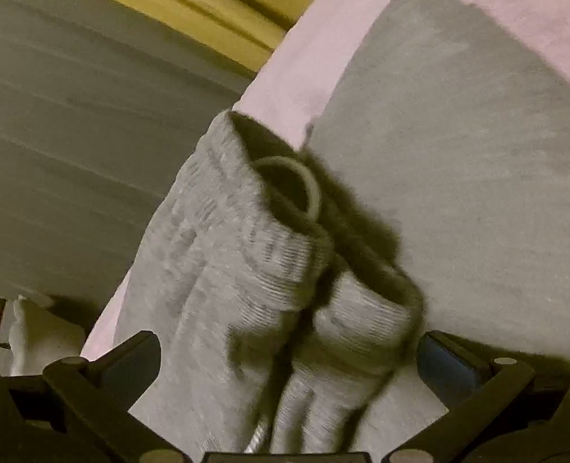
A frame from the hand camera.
Quick one: the point at (95, 230) or the point at (8, 165), which is farther out from the camera?
the point at (95, 230)
The point at (59, 30) vs the point at (118, 183): is the first one farther from the camera? Write 1 for yes and 0 for no.
0
depth of the point at (17, 59)
around 0.98 metres
Depth reading at the point at (271, 25)?
around 1.02 metres
What's the range from the camera to the point at (85, 210)?
around 1.42 metres
how far the point at (271, 25) from the point at (59, 30)
around 0.59 metres
